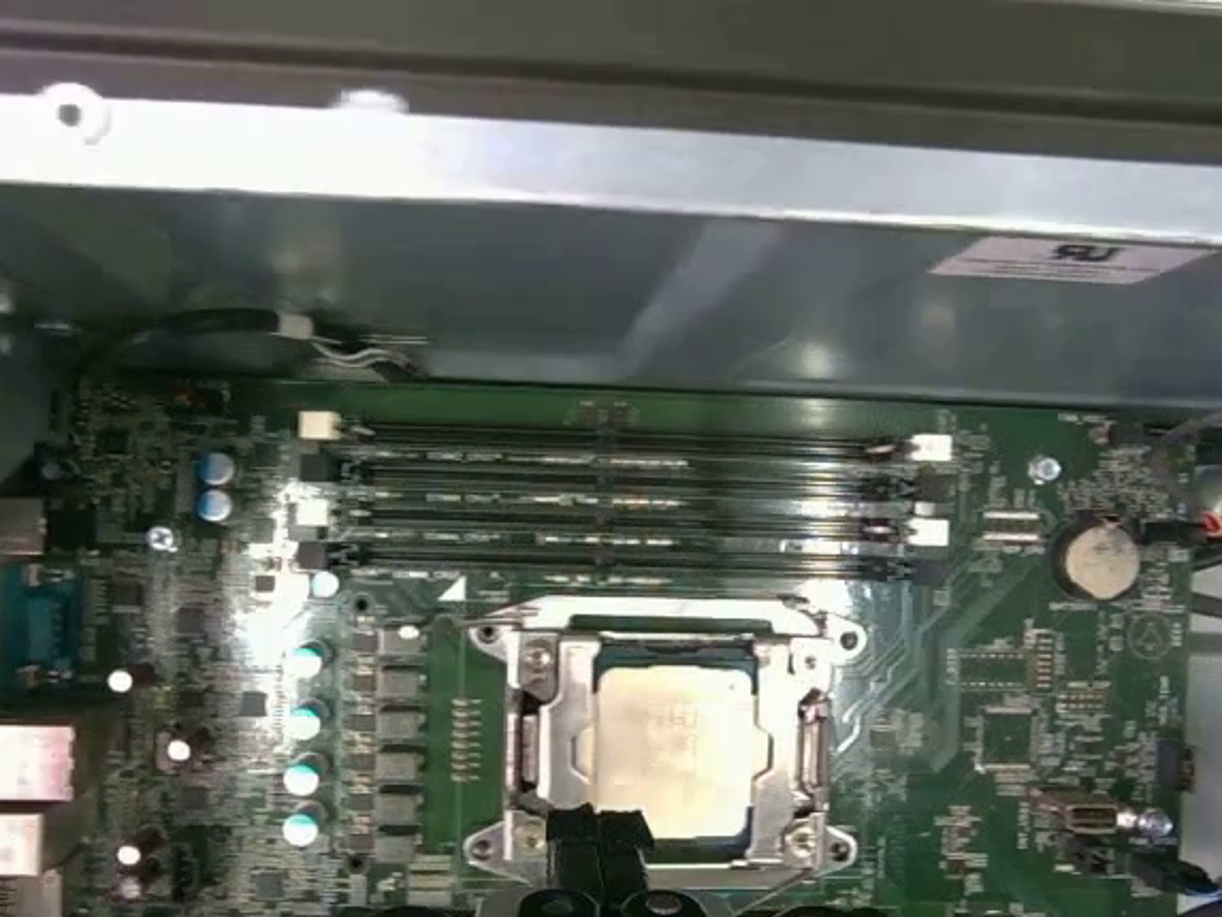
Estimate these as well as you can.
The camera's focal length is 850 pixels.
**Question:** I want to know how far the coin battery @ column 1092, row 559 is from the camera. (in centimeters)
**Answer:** 22.1 cm

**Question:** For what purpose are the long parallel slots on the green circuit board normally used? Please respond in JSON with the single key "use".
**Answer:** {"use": "holding computer memory modules"}

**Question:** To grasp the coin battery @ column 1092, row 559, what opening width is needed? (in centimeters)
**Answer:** 2.3 cm

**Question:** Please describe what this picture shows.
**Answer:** The picture shows the interior of a metal computer case containing a green motherboard with a processor in its socket, a row of memory slots and a round battery, with dark gripper fingers visible at the bottom edge.

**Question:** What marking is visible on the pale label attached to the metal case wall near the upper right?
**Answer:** The label bears a bold, dark symbol resembling a reversed R joined with a U, shown upside down.

